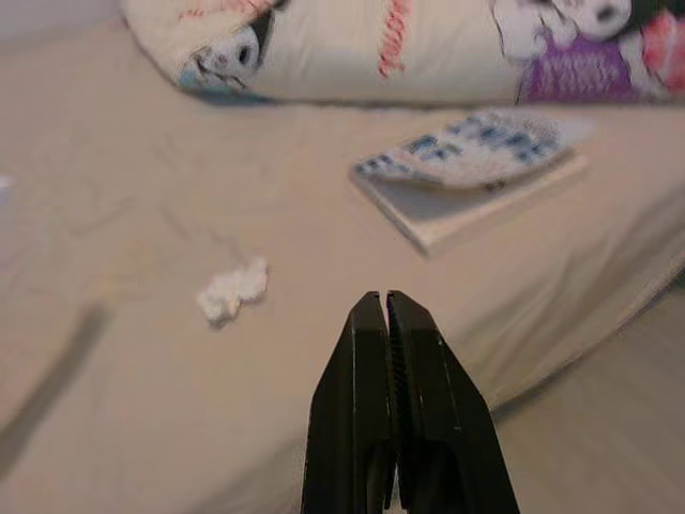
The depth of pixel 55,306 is 39 cm.
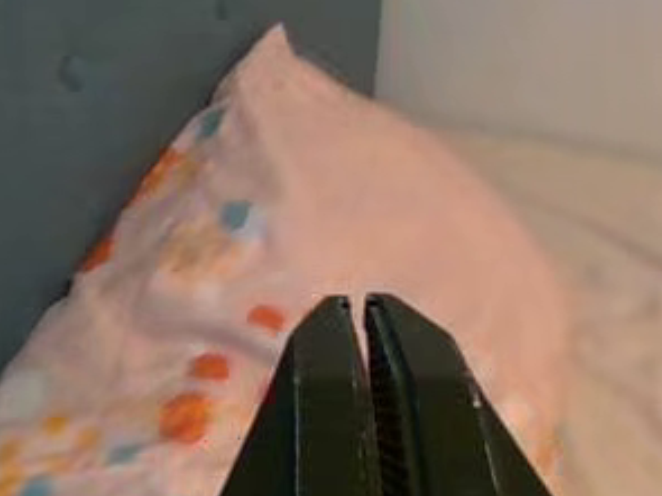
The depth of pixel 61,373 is 50 cm.
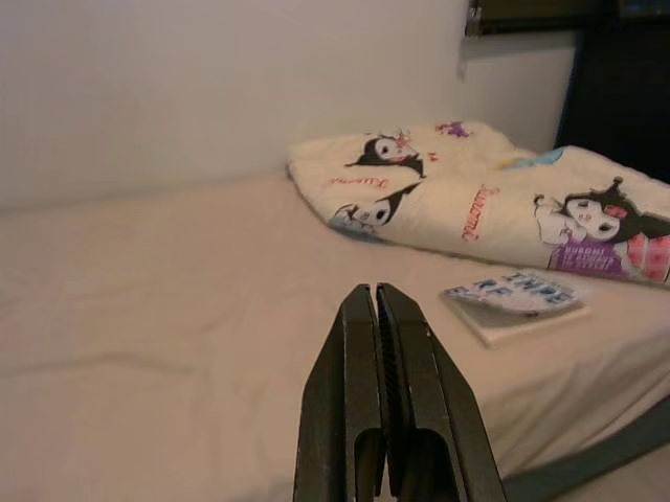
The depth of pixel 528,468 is 64 cm.
